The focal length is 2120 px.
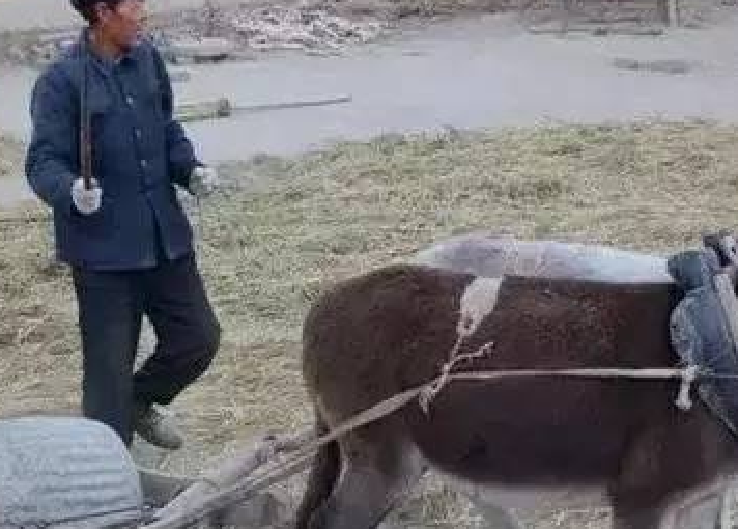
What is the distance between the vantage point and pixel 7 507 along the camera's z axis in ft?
18.6

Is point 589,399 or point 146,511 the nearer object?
point 589,399

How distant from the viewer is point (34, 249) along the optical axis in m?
10.3

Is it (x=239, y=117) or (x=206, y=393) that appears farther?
(x=239, y=117)

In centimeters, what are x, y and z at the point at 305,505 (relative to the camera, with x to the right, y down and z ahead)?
(-16, 63, 550)

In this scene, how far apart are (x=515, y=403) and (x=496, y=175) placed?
6546mm

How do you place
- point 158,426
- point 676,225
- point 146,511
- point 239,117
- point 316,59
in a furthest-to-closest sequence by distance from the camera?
point 316,59
point 239,117
point 676,225
point 158,426
point 146,511

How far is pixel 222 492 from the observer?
5568 millimetres

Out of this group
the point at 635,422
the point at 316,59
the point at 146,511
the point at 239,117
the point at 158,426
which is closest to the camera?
the point at 635,422

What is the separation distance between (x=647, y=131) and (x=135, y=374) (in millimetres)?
6355

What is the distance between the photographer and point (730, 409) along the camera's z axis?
15.7 ft

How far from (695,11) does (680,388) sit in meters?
15.0

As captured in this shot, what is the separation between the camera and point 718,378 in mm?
4786

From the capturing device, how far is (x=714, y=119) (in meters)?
13.4

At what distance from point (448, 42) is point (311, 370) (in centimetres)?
1372

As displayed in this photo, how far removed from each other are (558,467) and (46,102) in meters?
2.13

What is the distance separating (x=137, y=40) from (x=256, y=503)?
1.42 metres

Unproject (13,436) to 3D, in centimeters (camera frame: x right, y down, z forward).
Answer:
(-99, 48, 590)

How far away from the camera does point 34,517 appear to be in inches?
224

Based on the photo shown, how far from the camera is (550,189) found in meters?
11.1

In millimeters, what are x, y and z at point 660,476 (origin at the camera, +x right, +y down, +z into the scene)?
(669, 485, 4844)

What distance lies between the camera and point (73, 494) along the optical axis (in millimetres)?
5764

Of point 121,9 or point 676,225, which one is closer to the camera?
point 121,9
